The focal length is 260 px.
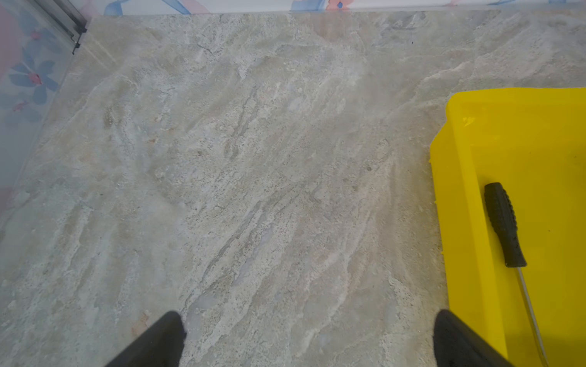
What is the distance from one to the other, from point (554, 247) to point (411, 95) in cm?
20.1

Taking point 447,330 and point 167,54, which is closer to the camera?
point 447,330

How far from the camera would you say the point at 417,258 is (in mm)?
248

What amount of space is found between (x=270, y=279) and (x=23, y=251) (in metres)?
0.272

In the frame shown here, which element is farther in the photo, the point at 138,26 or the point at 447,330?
the point at 138,26

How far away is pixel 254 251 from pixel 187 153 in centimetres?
13.8

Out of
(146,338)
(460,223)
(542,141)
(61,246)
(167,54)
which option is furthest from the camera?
(167,54)

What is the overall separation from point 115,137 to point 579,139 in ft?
1.687

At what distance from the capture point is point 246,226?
0.281m

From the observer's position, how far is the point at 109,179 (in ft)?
1.049

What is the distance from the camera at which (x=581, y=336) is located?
209mm

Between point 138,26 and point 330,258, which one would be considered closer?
point 330,258

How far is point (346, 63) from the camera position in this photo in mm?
331

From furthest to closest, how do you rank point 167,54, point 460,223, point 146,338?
point 167,54 → point 460,223 → point 146,338

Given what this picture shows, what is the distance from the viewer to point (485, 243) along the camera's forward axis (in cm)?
17.6

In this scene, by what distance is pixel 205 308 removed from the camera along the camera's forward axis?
0.855 ft

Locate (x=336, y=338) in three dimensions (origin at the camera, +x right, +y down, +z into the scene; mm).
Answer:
(40, 130, 237)

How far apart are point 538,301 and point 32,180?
0.550 metres

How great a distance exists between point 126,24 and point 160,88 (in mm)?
138

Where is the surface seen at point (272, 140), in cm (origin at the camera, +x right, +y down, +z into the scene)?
(-2.3, -4.8, 30.9)

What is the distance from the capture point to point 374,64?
0.325 meters

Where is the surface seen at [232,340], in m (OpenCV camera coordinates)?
(-0.054, 0.134, 0.249)

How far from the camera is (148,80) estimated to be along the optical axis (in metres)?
0.361
